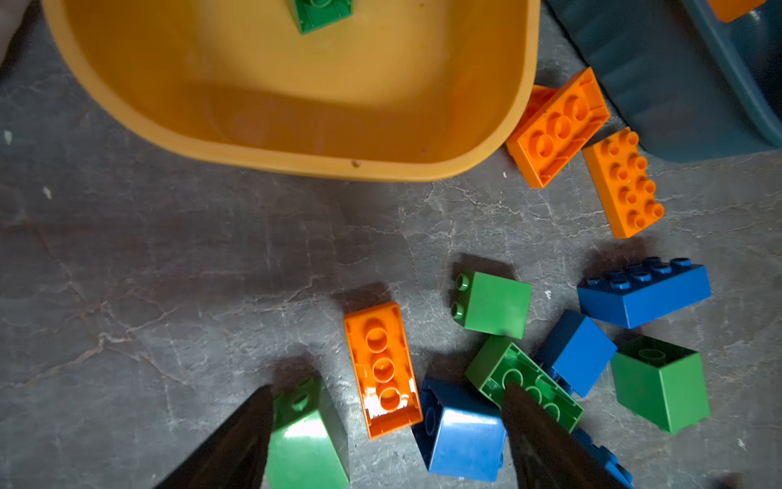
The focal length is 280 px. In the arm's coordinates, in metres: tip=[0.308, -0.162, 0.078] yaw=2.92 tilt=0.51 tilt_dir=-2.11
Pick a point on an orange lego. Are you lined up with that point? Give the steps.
Orange lego: pixel (373, 327)
Spot straight below the gripper: (366, 343)
Error right in the picture ≈ 0.003 m
Error up in the picture ≈ 0.009 m
Picture right, in the arm's axes = (cos(yaw), sin(yaw)) = (cos(2.92), sin(2.92)) = (-0.976, 0.220)
Picture up, in the arm's axes = (-sin(yaw), cos(yaw)) = (-0.220, -0.976)
Move = error right × picture right + error up × picture up = 0.003 × (-0.976, 0.220) + 0.009 × (-0.220, -0.976) = (-0.005, -0.008) m
Goal = tip + move = (0.308, -0.162) + (-0.005, -0.008) = (0.303, -0.170) m
Distance to move = √((-0.005)² + (-0.008)²) = 0.009 m
Lined up (within 0.02 m)? 0.009 < 0.02, so yes
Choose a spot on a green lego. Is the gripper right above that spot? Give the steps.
Green lego: pixel (658, 371)
Spot straight below the gripper: (366, 343)
Error right in the picture ≈ 0.171 m
Error up in the picture ≈ -0.019 m
Picture right, in the arm's axes = (cos(yaw), sin(yaw)) = (cos(2.92), sin(2.92)) = (-0.976, 0.220)
Picture up, in the arm's axes = (-sin(yaw), cos(yaw)) = (-0.220, -0.976)
Move = error right × picture right + error up × picture up = 0.171 × (-0.976, 0.220) + (-0.019) × (-0.220, -0.976) = (-0.163, 0.056) m
Goal = tip + move = (0.308, -0.162) + (-0.163, 0.056) = (0.145, -0.106) m
Distance to move = √((-0.163)² + 0.056²) = 0.172 m
Lined up (within 0.02 m)? 0.172 ≥ 0.02, so no
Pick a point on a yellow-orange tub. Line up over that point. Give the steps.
Yellow-orange tub: pixel (392, 95)
Spot straight below the gripper: (366, 343)
Error right in the picture ≈ 0.015 m
Error up in the picture ≈ 0.133 m
Picture right, in the arm's axes = (cos(yaw), sin(yaw)) = (cos(2.92), sin(2.92)) = (-0.976, 0.220)
Picture up, in the arm's axes = (-sin(yaw), cos(yaw)) = (-0.220, -0.976)
Move = error right × picture right + error up × picture up = 0.015 × (-0.976, 0.220) + 0.133 × (-0.220, -0.976) = (-0.044, -0.127) m
Goal = tip + move = (0.308, -0.162) + (-0.044, -0.127) = (0.264, -0.289) m
Distance to move = √((-0.044)² + (-0.127)²) = 0.134 m
Lined up to begin with (within 0.02 m)? 0.134 ≥ 0.02, so no
